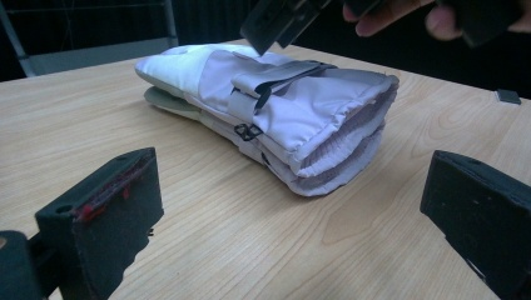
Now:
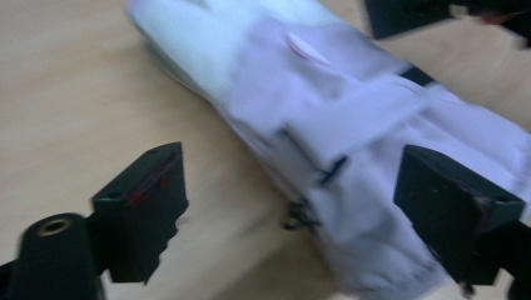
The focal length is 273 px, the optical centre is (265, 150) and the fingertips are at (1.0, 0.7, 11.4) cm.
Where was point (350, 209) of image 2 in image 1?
[275, 112]
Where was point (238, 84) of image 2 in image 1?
[206, 79]
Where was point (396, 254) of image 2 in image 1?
[304, 125]
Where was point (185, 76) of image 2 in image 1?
[173, 88]
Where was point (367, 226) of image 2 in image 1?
[285, 116]
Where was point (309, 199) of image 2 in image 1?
[254, 121]
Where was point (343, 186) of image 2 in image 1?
[270, 102]
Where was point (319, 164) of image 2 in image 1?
[254, 92]
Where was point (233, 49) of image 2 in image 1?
[202, 63]
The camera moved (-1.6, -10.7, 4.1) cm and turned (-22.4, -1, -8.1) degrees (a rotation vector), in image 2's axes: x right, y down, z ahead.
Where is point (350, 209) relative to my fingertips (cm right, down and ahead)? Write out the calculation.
Match in image 1: (275, 112)
Lens distortion: small
With the camera's turn undone = (275, 112) rotated by (22.4, 1, 8.1) degrees = (296, -7)
Disparity in y = -7 - 209 = -216 px
Pixels from centre = -7 - 150 = -157 px
Depth = (focal length * move down - pixels from centre * move ahead) / disparity = (273 * (-10.7) - (-157) * 4.1) / (-216) = (-2921.1 - (-643.7)) / (-216) = -2277.4 / (-216) = 10.5 cm
Right of the camera = (x - centre x) * depth / focal length = (350 - 265) * 10.5 / 273 = 3.3 cm
Down from the camera = (y - centre y) * depth / focal length = (209 - 150) * 10.5 / 273 = 2.3 cm
Offset = (right, down, depth) - fingertips = (3.3, 2.3, 10.5) - (1.0, 0.7, 11.4) = (2.3, 1.6, -0.9) cm
Between the fingers? maybe
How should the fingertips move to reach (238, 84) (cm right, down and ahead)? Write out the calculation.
Match in image 1: (206, 79)
Lens distortion: small
With the camera's turn undone = (206, 79) rotated by (22.4, 1, 8.1) degrees = (220, -65)
Disparity in y = -65 - 84 = -149 px
Pixels from centre = -65 - 150 = -215 px
Depth = (focal length * move down - pixels from centre * move ahead) / disparity = (273 * (-10.7) - (-215) * 4.1) / (-149) = (-2921.1 - (-881.5)) / (-149) = -2039.6 / (-149) = 13.7 cm
Right of the camera = (x - centre x) * depth / focal length = (238 - 265) * 13.7 / 273 = -1.4 cm
Down from the camera = (y - centre y) * depth / focal length = (84 - 150) * 13.7 / 273 = -3.3 cm
Offset = (right, down, depth) - fingertips = (-1.4, -3.3, 13.7) - (1.0, 0.7, 11.4) = (-2.4, -4.0, 2.3) cm
Between the fingers? no
